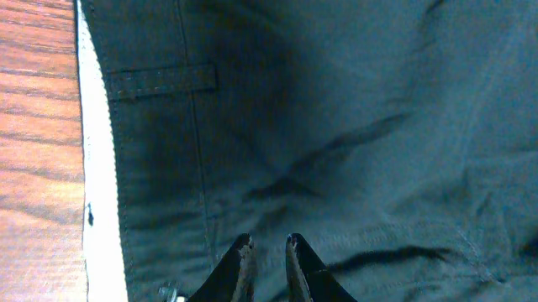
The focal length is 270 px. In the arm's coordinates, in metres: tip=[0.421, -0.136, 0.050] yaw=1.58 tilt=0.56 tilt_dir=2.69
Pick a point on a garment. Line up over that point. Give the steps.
Garment: at (325, 120)
Spot straight below the gripper: (241, 216)
Offset right in the image ≈ 0.049 m
Offset up in the image ≈ 0.056 m
Image right, in the arm's axes = (cos(yaw), sin(yaw)) = (cos(1.58), sin(1.58)) = (-0.009, 1.000)
Image up, in the arm's axes = (-sin(yaw), cos(yaw)) = (-1.000, -0.009)
Move = offset right × image right + offset up × image up = 0.049 × (-0.009, 1.000) + 0.056 × (-1.000, -0.009) = (-0.056, 0.048) m
New position = tip + move = (0.421, -0.136) + (-0.056, 0.048) = (0.365, -0.088) m
Distance to move = √((-0.056)² + 0.048²) = 0.074 m
Lined up before the move (within 0.02 m)? 0.074 ≥ 0.02, so no
